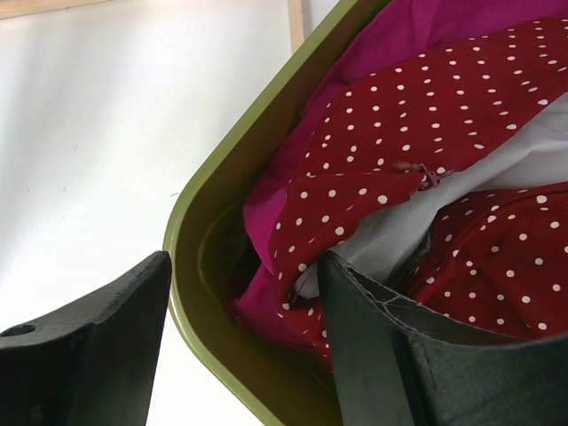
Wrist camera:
Measured from the camera, the closer of the spot at (478, 225) and the spot at (202, 79) is the spot at (478, 225).
Out of the spot at (228, 314) and the spot at (353, 114), the one further from the camera is the spot at (228, 314).
Between the spot at (202, 79) and the spot at (478, 225), the distance is 0.307 meters.
A straight line from the spot at (228, 314) to the spot at (353, 114) would be 0.153 meters long.
From the camera's viewpoint, the farther of the spot at (438, 96) and the spot at (271, 364) is the spot at (271, 364).
